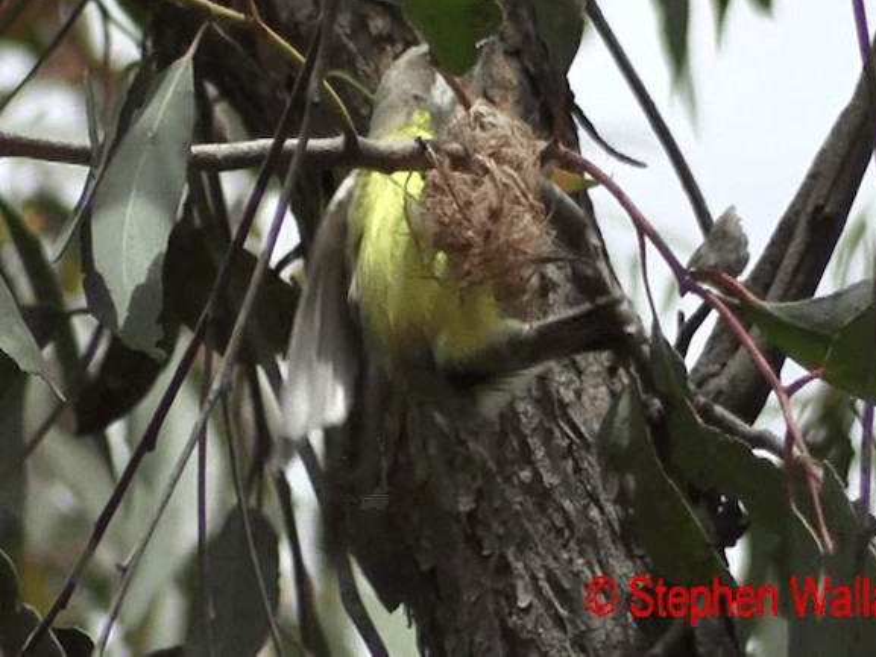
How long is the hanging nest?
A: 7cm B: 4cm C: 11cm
B
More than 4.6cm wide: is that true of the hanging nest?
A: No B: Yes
A
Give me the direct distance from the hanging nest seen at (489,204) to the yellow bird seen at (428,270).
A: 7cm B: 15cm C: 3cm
C
